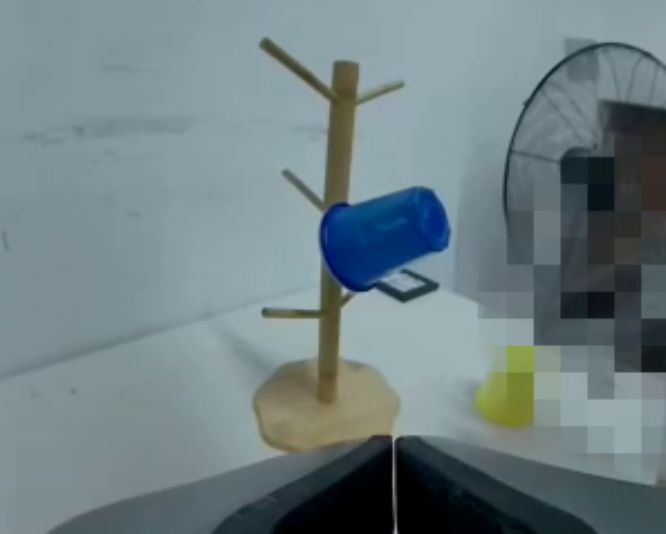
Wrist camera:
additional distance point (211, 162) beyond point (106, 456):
19cm
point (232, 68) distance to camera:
44cm
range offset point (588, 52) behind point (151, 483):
40cm
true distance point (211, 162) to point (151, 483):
40cm
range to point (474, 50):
76cm
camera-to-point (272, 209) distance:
56cm
